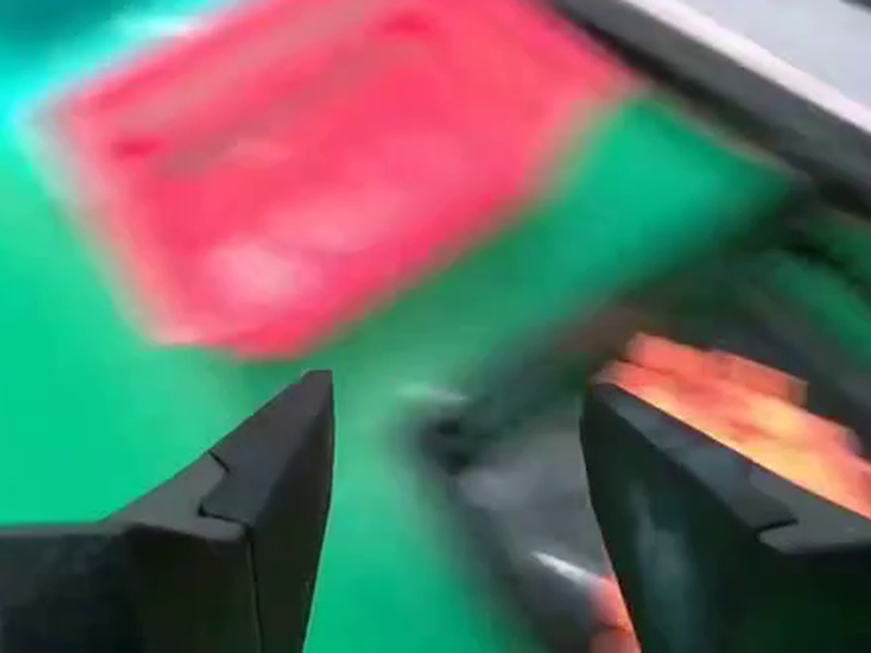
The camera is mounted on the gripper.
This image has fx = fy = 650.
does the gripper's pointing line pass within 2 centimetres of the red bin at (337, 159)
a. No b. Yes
a. No

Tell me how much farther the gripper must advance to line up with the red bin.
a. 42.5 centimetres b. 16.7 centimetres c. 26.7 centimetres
b. 16.7 centimetres

